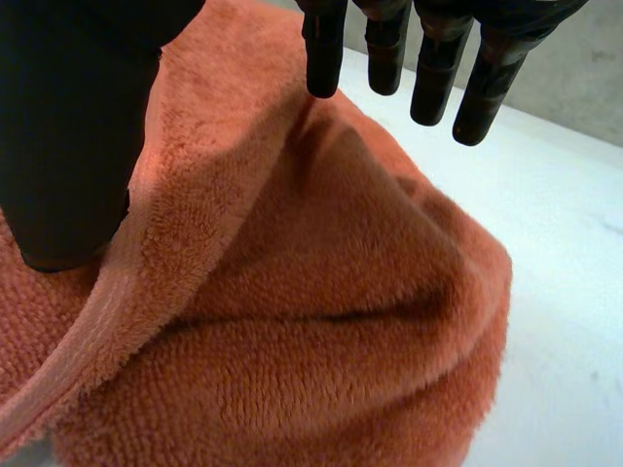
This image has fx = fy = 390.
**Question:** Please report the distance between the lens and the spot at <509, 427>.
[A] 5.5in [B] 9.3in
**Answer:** [A]

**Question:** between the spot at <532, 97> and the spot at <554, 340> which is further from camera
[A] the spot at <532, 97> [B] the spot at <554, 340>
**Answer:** [A]

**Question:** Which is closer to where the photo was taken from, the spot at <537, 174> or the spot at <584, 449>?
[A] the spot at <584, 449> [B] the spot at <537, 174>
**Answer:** [A]

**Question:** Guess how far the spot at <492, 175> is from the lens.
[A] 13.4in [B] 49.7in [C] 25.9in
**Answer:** [A]

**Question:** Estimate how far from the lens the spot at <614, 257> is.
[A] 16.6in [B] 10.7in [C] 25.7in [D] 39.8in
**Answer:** [B]

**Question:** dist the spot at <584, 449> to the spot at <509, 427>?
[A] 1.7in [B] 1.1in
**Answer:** [B]

